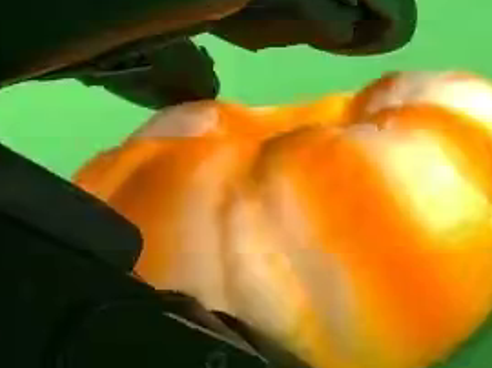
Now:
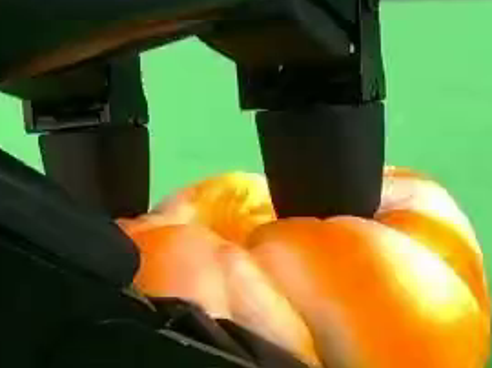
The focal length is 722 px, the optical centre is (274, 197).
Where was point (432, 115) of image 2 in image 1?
out of view
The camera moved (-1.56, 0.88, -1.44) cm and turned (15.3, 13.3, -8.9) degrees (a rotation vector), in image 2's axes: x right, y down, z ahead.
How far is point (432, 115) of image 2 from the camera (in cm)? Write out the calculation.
Same point in image 1: out of view, so can't triangulate
Depth: about 30.9 cm
